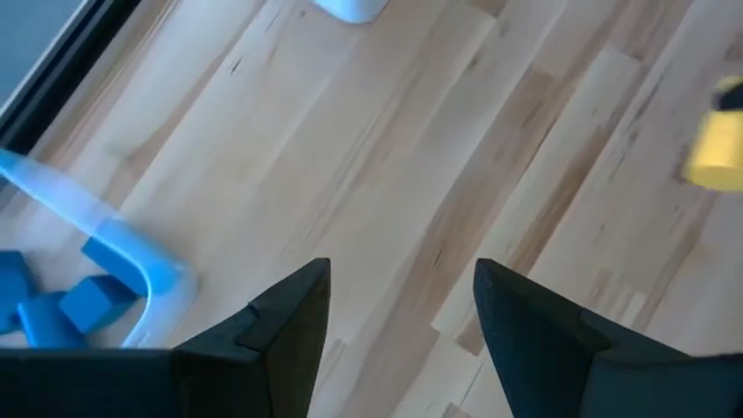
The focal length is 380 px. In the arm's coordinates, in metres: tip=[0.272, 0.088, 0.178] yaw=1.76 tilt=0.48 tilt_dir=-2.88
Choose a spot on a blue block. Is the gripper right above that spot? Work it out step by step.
Blue block: at (99, 300)
Going straight down, the gripper lands at: (396, 268)
Offset right in the image ~ -0.216 m
Offset up in the image ~ -0.023 m
Image right, in the arm's axes = (cos(yaw), sin(yaw)) = (cos(1.76), sin(1.76)) = (-0.188, 0.982)
Image up, in the arm's axes = (-sin(yaw), cos(yaw)) = (-0.982, -0.188)
Move = offset right * image right + offset up * image up = -0.216 * (-0.188, 0.982) + (-0.023) * (-0.982, -0.188) = (0.063, -0.208) m
Goal = tip + move = (0.272, 0.088) + (0.063, -0.208) = (0.335, -0.120) m
Distance to move = sqrt(0.063**2 + (-0.208)**2) = 0.217 m
Lined up (within 0.02 m)? 0.217 >= 0.02, so no
